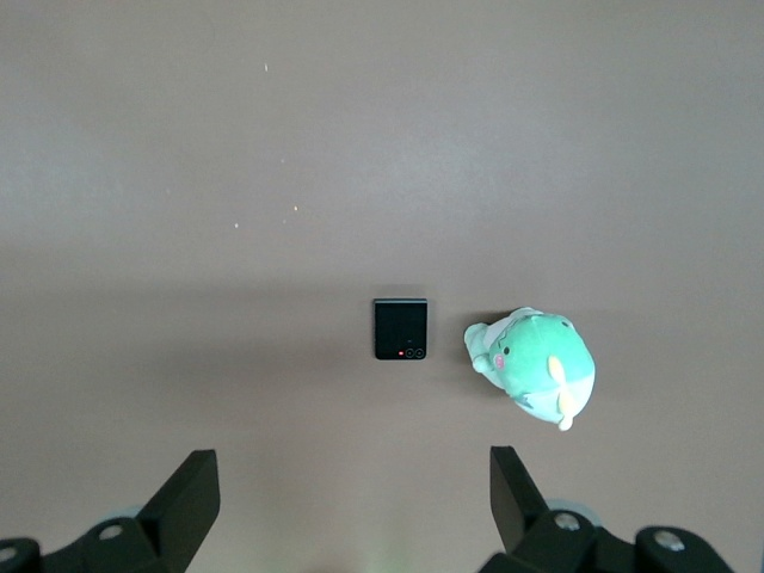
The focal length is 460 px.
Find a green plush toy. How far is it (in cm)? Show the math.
Position in the image: (537, 364)
Edges: (506, 393), (568, 318)
Apparent size = √((568 - 506)² + (393 - 318)²) = 97 px
Real size ≈ 10.2 cm
Depth = focal length · real size / apparent size = 460 · 10.2 / 97 = 48.4 cm
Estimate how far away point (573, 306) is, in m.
0.633
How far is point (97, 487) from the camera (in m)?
0.663
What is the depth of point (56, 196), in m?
0.599
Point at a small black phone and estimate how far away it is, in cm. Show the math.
Position in the image: (400, 328)
Edges: (400, 299), (400, 359)
Apparent size = 359 - 299 = 60 px
Real size ≈ 8.4 cm
Depth = focal length · real size / apparent size = 460 · 8.4 / 60 = 64.4 cm
